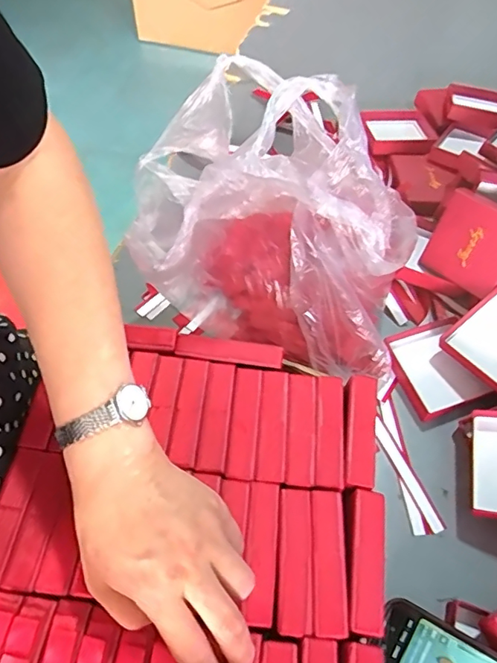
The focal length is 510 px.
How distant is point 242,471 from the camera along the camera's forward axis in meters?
0.371

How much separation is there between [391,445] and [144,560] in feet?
0.948

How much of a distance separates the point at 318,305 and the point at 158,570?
268 millimetres

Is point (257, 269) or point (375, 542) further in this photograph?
point (257, 269)

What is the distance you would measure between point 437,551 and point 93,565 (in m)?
0.303

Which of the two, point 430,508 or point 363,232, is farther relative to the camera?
point 430,508

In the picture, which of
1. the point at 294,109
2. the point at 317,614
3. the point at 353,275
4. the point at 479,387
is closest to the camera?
the point at 317,614

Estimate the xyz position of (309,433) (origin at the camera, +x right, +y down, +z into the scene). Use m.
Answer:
(0.047, 0.078, 0.390)

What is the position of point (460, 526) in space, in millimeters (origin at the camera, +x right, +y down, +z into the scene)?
(190, 175, 454)

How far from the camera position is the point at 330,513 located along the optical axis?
1.176 feet

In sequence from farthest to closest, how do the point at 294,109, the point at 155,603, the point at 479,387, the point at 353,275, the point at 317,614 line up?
the point at 479,387
the point at 353,275
the point at 294,109
the point at 317,614
the point at 155,603

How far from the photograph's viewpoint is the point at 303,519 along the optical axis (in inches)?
14.01

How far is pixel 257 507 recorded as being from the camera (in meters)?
0.359

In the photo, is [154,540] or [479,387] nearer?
[154,540]

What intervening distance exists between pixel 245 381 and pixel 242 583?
16.0 centimetres

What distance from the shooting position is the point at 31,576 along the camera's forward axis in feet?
1.075

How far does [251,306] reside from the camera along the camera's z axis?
21.10 inches

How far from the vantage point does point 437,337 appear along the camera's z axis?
0.547 meters

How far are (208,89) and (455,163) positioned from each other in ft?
1.435

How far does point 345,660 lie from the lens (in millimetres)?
310

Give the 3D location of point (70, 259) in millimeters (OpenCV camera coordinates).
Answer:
(-105, -42, 297)

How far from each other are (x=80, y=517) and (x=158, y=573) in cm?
5.7

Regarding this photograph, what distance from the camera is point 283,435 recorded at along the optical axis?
388mm
